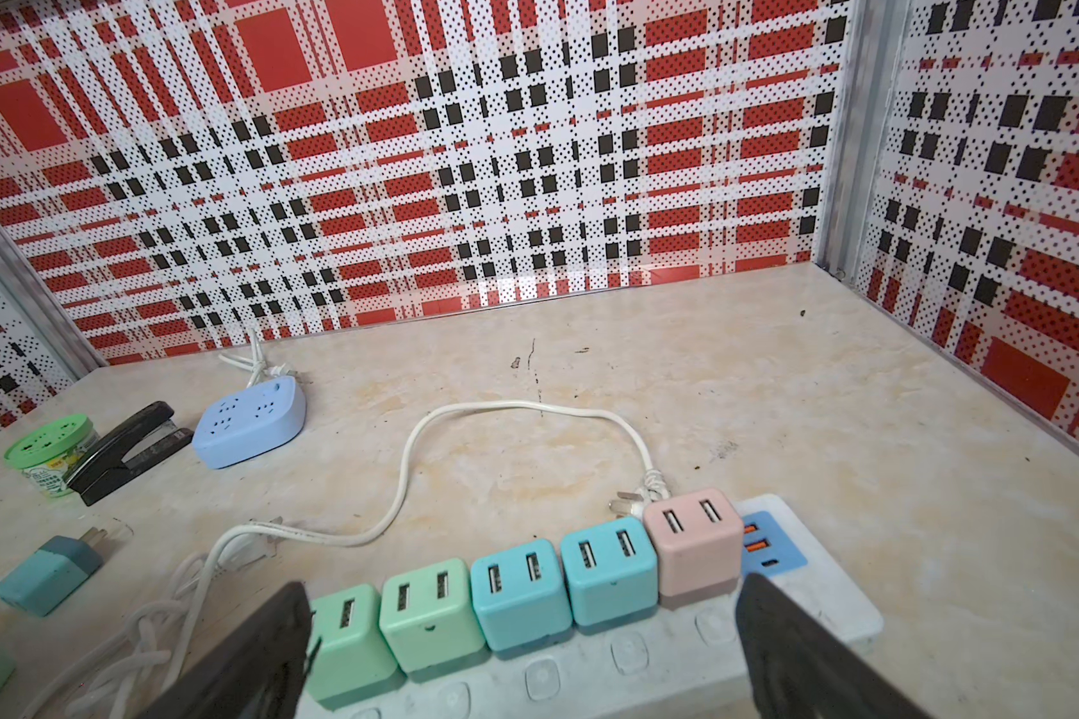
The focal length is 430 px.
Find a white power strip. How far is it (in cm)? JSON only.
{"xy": [619, 681], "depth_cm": 19.1}
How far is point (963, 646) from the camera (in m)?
0.203
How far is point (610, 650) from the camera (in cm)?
20.2
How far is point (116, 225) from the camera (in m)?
0.650
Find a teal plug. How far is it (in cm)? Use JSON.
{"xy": [63, 564], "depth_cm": 32.7}
